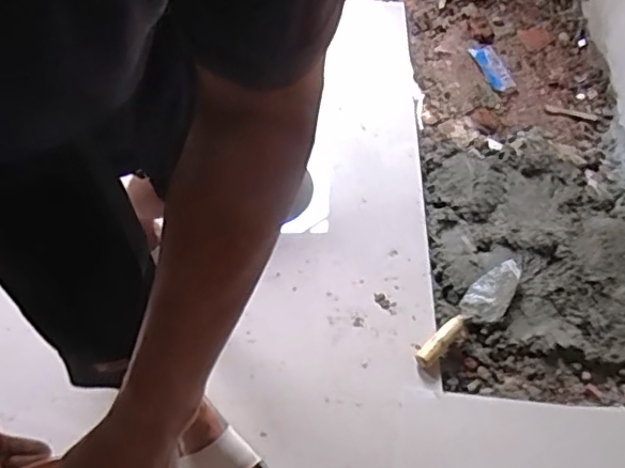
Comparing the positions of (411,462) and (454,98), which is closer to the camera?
(411,462)

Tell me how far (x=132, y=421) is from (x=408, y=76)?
1.418 m

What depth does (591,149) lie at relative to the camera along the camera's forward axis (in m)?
1.510

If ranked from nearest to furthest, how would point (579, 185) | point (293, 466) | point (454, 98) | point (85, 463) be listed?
1. point (85, 463)
2. point (293, 466)
3. point (579, 185)
4. point (454, 98)

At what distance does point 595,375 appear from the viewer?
1.150 metres

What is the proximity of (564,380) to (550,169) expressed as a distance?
20.26 inches

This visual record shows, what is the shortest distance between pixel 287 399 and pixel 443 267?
428 millimetres

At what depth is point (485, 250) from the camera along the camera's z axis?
4.287 ft

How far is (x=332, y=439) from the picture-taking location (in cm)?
107.8

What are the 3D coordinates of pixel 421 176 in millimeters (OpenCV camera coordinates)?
(253, -133, 1427)

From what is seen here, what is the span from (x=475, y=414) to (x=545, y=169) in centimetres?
62.5

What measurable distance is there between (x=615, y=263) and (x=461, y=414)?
1.623 feet

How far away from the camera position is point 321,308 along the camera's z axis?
3.974 ft

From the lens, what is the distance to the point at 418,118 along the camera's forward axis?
5.033 ft

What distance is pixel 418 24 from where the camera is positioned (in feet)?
5.926

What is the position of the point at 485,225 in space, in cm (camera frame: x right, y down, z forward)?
(38.1, -1.8, 134.8)

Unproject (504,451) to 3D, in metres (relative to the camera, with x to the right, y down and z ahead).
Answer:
(0.338, 0.384, 1.076)

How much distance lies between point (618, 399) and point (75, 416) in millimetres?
991

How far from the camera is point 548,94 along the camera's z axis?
63.36 inches

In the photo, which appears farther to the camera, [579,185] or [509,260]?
[579,185]

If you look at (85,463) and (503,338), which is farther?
(503,338)

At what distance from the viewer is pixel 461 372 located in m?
1.168

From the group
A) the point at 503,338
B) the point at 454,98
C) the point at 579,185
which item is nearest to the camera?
the point at 503,338
